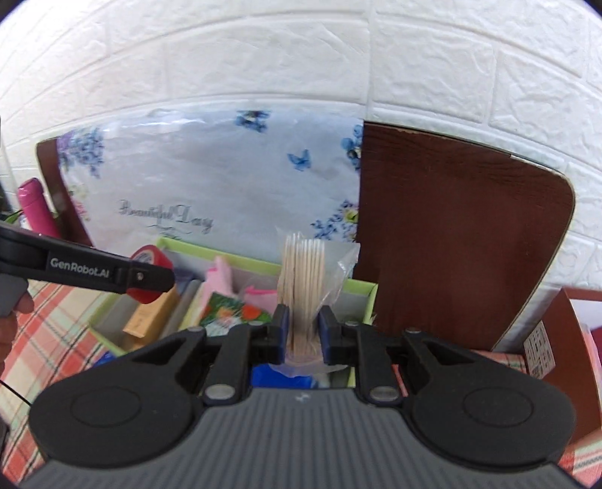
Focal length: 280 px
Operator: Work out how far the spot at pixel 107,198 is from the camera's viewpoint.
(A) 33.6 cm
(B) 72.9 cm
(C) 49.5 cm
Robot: A
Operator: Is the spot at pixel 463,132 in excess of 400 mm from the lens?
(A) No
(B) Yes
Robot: A
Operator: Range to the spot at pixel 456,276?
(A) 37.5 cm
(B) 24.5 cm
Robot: B
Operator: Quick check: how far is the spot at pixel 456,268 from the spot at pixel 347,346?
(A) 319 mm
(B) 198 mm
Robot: B
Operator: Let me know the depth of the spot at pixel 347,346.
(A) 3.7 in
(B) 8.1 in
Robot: A
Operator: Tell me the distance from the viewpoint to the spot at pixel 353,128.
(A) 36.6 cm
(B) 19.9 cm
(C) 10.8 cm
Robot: B
